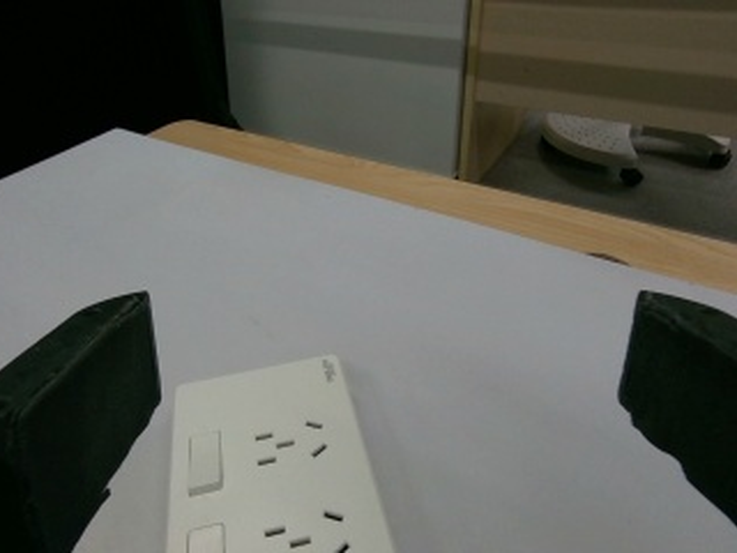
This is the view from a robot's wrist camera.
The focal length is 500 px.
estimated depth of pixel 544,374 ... 28 centimeters
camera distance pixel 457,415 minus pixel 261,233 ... -14 centimeters
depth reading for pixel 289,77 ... 153 centimeters
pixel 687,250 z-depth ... 39 centimeters
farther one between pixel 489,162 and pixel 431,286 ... Pixel 489,162
